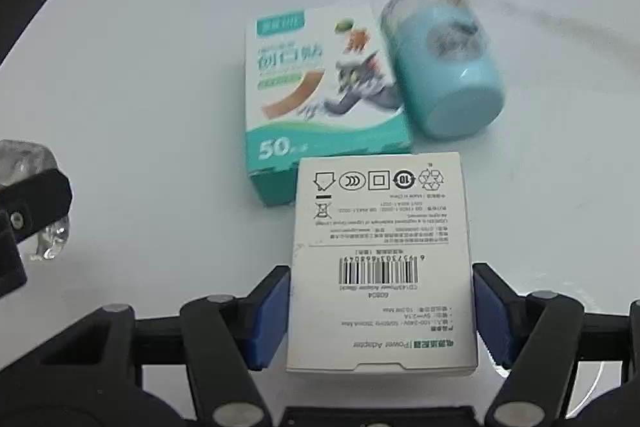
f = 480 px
<question>Tell me the distance from the viewpoint to the white power adapter box near column 381, row 277. Use cm.</question>
<answer>The camera is 13.2 cm from the white power adapter box near column 381, row 277.</answer>
<question>What's the white power adapter box near column 381, row 277's width? Use cm.</question>
<answer>Somewhere near 5.1 cm.</answer>
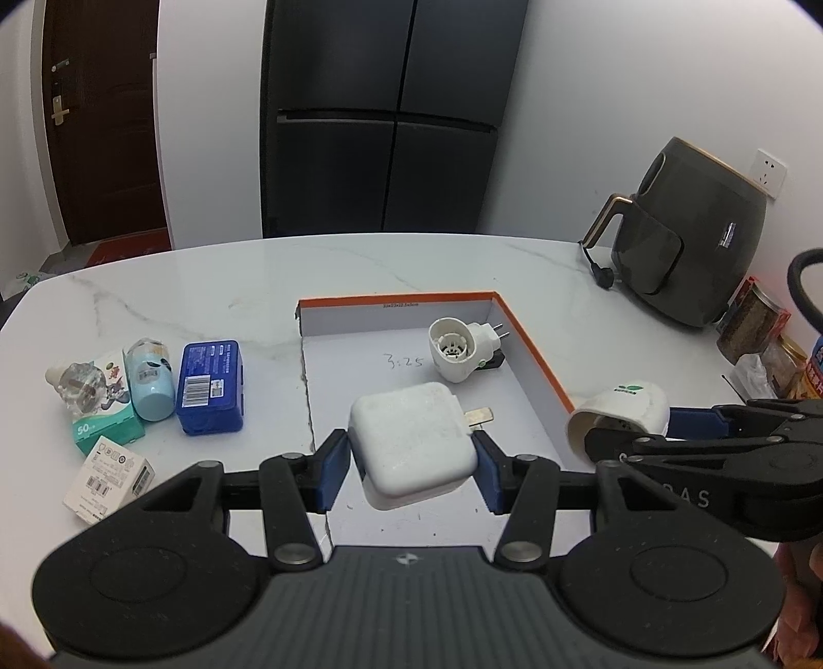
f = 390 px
<question>Tell me the distance from the viewpoint to the white square adapter. Use cm.</question>
<answer>The camera is 12.8 cm from the white square adapter.</answer>
<question>What's the white square adapter's width? Use cm.</question>
<answer>Somewhere near 4.2 cm.</answer>
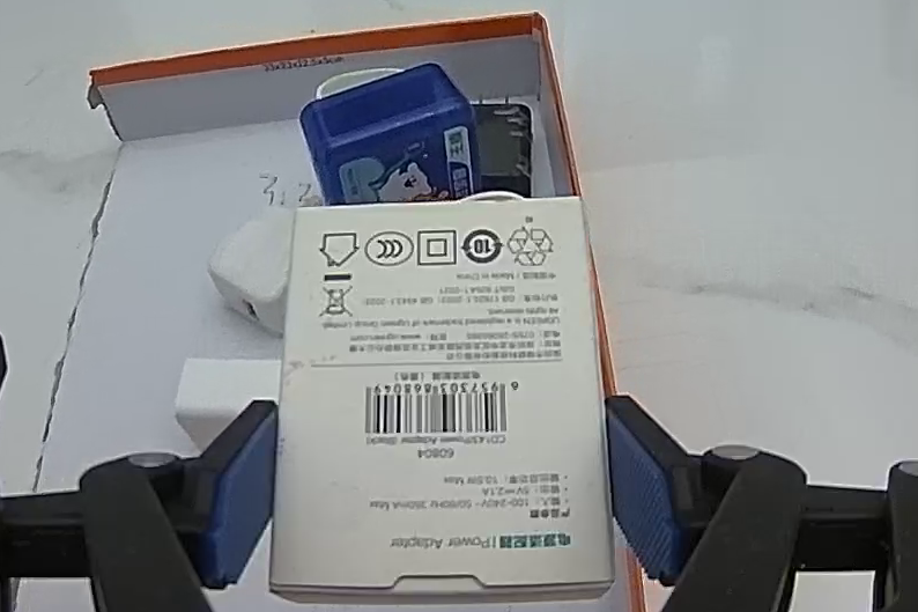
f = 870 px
<question>Tell me the distance from the viewpoint to the blue box near column 389, row 139. Use cm.</question>
<answer>The camera is 29.6 cm from the blue box near column 389, row 139.</answer>
<question>What's the white adapter box near column 441, row 400's width? Use cm.</question>
<answer>Somewhere near 5.1 cm.</answer>
